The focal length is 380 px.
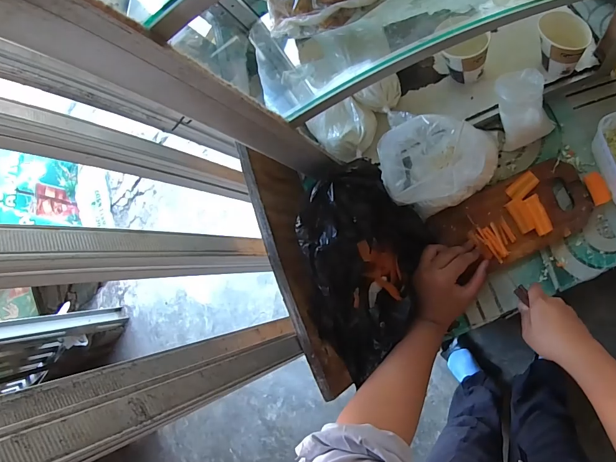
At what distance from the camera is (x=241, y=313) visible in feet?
5.09

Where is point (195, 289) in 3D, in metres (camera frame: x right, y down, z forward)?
(-0.523, 0.251, 1.695)

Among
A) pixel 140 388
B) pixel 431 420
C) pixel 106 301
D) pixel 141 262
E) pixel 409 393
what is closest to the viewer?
pixel 140 388

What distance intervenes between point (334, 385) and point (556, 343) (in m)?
0.28

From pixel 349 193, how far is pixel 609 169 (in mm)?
346

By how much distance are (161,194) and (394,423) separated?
1854mm

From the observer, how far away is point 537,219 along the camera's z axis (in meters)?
0.45

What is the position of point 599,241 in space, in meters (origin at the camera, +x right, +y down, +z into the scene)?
(0.409, 0.004, 0.431)

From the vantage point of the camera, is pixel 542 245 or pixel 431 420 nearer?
pixel 542 245

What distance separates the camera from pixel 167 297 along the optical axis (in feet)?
5.78

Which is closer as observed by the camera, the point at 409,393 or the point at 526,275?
the point at 409,393

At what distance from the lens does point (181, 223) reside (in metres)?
1.97

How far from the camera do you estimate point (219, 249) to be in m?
0.43

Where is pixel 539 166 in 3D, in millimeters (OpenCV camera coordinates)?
(332, -105, 485)

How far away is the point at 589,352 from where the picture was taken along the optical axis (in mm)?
321

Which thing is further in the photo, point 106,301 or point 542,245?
point 106,301

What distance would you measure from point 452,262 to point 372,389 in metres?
0.20

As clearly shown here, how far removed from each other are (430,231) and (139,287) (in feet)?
5.62

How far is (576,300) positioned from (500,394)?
1.429 feet

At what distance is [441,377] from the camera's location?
3.911 ft

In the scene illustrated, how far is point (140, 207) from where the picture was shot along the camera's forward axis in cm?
201.3

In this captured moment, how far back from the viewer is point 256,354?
14.60 inches

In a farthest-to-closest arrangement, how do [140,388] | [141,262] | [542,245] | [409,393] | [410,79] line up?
[410,79] > [542,245] > [409,393] > [141,262] > [140,388]
